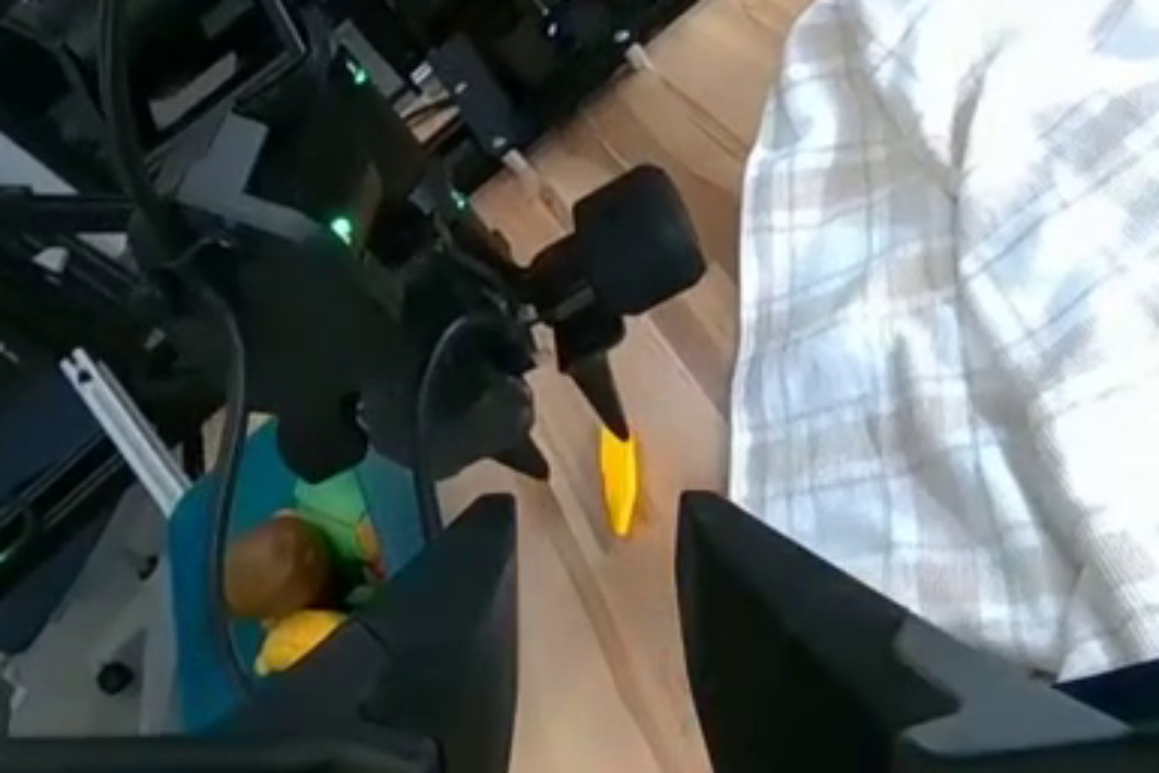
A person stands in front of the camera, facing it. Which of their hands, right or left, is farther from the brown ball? left
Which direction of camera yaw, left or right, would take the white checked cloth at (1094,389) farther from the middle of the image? left
